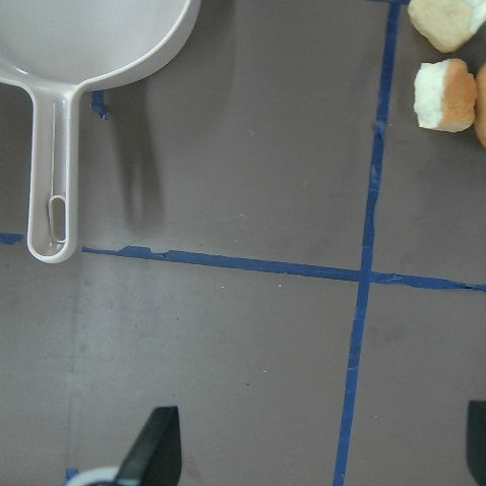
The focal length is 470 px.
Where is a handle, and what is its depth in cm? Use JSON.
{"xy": [55, 126], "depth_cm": 33.9}
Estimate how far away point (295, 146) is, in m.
0.408
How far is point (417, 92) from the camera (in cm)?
39.4
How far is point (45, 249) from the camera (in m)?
0.329
